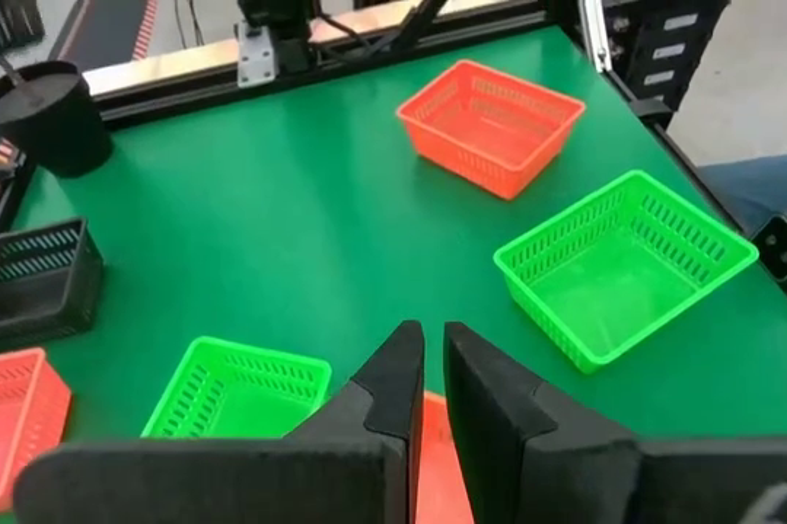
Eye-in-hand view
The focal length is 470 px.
**Tell me whether the green basket near <630, 255> needs to go down or up in the image to reach the orange-red basket near <488, 122>.
A) up
B) down**
A

**Compared with 110 millimeters, is the orange-red basket near <488, 122> wider?
A) Yes
B) No**
A

**Which direction on screen, down or up, brings the orange-red basket near <488, 122> to the black basket near <9, 284>?
A) up
B) down**
B

